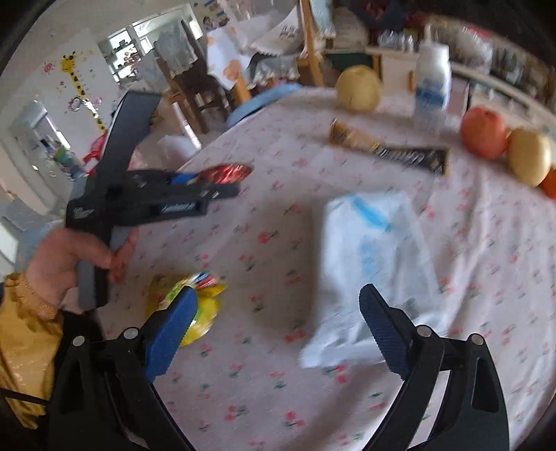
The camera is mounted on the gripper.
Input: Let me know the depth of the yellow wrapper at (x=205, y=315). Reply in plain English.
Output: The range from the camera to the yellow wrapper at (x=205, y=315) is 141 mm.
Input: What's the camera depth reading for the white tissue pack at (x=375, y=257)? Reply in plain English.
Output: The white tissue pack at (x=375, y=257) appears at a camera distance of 150 mm.
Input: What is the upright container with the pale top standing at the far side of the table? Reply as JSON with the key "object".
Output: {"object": "bottle"}
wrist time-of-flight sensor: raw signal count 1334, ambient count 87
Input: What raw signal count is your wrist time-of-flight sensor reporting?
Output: My wrist time-of-flight sensor is reporting a raw signal count of 1334.
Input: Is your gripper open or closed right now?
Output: Wide open
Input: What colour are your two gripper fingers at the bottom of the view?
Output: My gripper fingers are black.
